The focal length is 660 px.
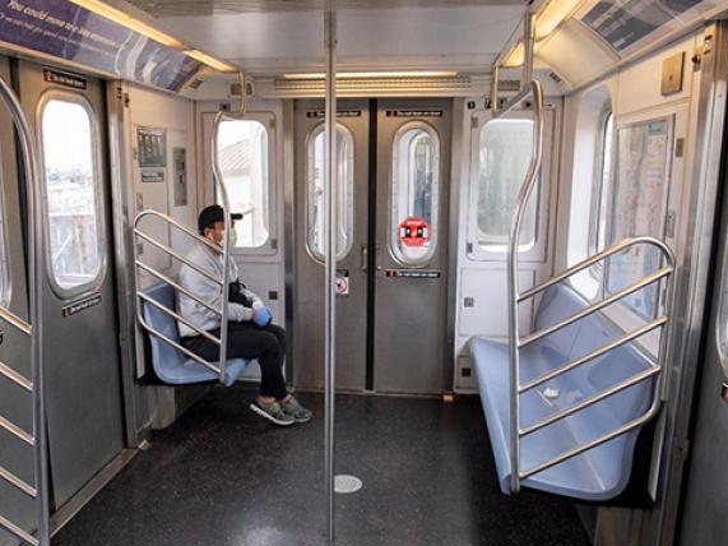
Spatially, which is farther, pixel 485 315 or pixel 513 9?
pixel 485 315

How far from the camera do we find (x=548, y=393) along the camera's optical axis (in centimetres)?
411

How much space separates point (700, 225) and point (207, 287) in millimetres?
3126

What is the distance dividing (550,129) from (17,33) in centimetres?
372

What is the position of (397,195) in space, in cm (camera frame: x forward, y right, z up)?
(540, 27, 63)

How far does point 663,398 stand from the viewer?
2.85 meters

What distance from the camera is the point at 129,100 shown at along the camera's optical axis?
4.23 m

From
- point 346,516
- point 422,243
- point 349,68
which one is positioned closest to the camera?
point 346,516

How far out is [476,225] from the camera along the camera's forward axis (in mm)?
5326

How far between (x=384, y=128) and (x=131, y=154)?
79.1 inches

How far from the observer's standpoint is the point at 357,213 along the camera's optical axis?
543 cm

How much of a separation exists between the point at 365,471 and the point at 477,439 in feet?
3.17

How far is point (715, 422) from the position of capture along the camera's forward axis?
2614mm

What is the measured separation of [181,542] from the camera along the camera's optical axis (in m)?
3.39

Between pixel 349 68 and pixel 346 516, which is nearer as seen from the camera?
pixel 346 516

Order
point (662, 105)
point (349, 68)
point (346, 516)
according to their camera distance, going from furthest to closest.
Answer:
point (349, 68) > point (346, 516) > point (662, 105)

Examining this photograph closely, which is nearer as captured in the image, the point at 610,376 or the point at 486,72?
the point at 610,376

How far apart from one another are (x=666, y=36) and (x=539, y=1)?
657 mm

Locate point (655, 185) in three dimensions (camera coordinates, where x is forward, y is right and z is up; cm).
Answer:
(330, 142, 42)

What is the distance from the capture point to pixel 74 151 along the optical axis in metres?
3.86

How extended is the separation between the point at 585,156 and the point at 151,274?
322 centimetres

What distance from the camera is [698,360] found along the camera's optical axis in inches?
108

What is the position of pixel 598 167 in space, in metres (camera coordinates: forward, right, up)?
(4.78, 1.66, 0.74)
